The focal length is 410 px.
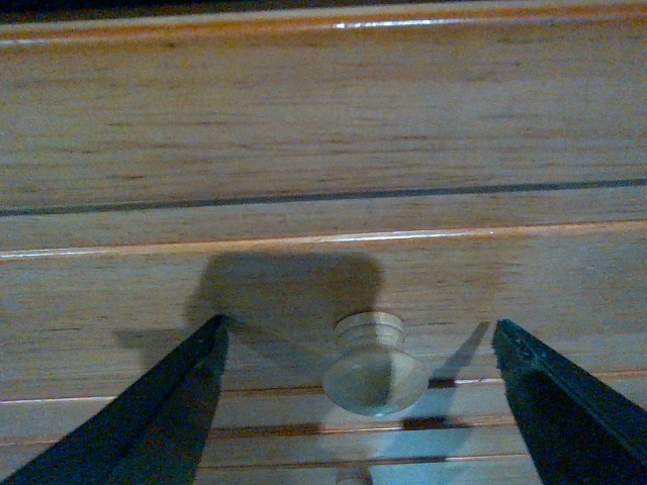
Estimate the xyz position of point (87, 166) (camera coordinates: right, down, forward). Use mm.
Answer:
(-40, -14, 67)

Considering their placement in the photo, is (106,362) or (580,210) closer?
(580,210)

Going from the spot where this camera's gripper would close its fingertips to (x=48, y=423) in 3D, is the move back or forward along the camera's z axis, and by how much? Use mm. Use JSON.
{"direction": "forward", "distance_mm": 34}

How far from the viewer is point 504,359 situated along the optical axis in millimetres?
97

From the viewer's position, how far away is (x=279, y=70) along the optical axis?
0.197 feet

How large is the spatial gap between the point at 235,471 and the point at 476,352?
12.6 cm

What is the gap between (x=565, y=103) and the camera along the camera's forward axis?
6.3cm

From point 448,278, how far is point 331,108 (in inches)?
1.87

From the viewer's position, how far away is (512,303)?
0.326ft

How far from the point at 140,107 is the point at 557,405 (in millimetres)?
93

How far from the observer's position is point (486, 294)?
0.096 m

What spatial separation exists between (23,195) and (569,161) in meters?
0.096

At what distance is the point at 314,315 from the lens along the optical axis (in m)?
0.099

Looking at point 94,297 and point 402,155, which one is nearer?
point 402,155

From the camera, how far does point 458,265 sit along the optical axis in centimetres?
8.7

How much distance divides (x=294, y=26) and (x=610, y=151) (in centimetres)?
5.7

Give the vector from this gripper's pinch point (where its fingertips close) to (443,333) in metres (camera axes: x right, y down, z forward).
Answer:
(0.023, 0.001, 0.006)

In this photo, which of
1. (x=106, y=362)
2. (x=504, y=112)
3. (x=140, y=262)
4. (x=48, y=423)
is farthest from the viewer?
(x=48, y=423)

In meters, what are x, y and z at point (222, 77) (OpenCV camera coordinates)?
(-0.015, -0.026, 0.061)

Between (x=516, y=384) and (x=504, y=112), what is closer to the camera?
(x=504, y=112)

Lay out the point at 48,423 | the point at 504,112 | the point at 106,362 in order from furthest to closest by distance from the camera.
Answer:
1. the point at 48,423
2. the point at 106,362
3. the point at 504,112

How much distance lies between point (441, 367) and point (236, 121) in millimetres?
94

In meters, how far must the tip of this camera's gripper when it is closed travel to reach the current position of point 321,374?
0.028

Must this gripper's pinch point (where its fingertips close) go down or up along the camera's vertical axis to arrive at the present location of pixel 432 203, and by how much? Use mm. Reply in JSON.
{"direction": "up", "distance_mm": 30}

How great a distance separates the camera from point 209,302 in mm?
93

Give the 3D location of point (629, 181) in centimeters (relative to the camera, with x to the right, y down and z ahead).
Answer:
(5.6, -1.2, 7.4)

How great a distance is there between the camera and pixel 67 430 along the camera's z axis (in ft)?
0.458
